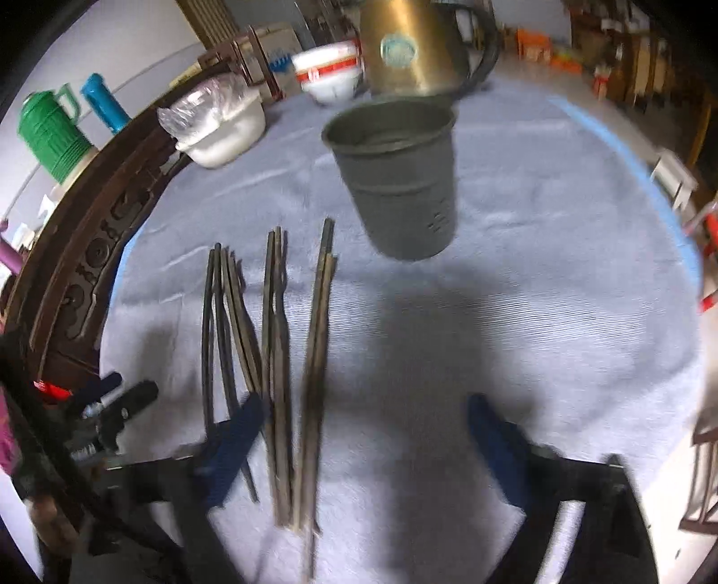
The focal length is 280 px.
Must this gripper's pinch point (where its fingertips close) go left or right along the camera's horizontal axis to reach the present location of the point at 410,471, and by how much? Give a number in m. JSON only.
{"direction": "right", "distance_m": 0.027}

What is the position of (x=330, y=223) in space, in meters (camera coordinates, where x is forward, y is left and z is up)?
(0.244, 0.030, 0.087)

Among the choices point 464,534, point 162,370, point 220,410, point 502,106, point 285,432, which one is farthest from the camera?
point 502,106

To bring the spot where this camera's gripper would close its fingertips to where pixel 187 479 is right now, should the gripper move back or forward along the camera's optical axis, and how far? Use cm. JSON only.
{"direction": "back", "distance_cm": 7.5}

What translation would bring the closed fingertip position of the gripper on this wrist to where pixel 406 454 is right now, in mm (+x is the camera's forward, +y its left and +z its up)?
(20, -25, -46)

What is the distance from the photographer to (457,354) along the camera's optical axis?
165mm

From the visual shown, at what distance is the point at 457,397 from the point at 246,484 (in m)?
0.163

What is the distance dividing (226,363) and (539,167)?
0.358 m

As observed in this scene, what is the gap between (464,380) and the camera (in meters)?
0.158

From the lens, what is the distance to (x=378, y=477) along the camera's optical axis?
0.485ft

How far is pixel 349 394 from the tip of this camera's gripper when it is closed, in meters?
0.048

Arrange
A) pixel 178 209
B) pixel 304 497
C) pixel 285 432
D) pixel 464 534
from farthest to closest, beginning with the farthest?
pixel 178 209 > pixel 285 432 > pixel 304 497 > pixel 464 534

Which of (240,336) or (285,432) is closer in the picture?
(285,432)

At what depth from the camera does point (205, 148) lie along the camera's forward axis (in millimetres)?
347

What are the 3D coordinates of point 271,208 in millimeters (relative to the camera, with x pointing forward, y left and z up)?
(283, 103, 122)

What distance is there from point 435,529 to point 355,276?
0.186 m

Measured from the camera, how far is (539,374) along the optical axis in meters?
0.145

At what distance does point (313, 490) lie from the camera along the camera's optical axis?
15.3 cm

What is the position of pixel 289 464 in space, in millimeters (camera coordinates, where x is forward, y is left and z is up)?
(165, 51, -101)

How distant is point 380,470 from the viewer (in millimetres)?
149

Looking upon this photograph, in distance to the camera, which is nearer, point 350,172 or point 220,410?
point 350,172

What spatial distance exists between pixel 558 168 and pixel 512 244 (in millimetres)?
140

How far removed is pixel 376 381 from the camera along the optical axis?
6.80 inches

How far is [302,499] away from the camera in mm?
151

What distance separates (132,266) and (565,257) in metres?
0.595

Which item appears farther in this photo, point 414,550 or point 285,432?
point 285,432

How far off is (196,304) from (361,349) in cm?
19.0
